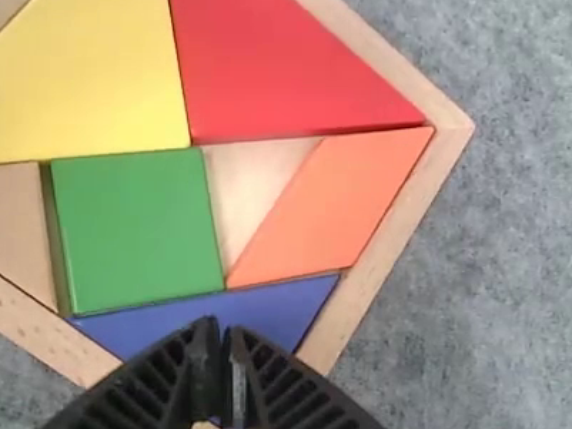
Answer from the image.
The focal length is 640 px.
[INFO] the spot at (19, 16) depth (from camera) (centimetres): 15
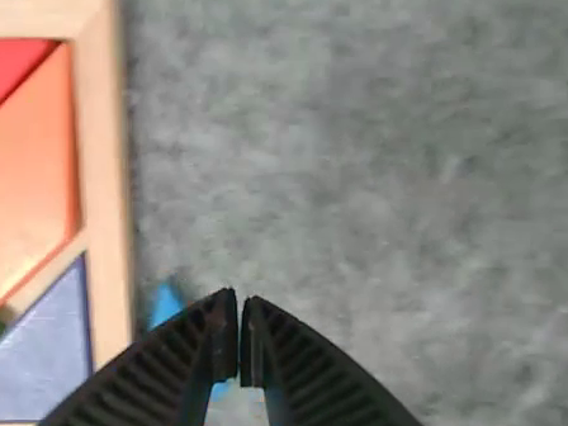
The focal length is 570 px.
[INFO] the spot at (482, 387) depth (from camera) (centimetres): 16
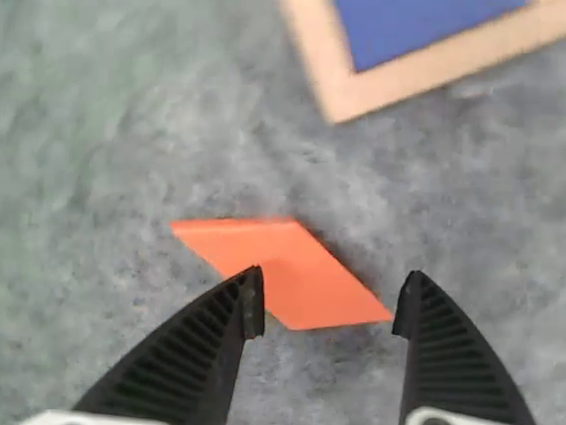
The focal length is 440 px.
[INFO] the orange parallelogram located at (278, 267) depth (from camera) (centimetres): 13
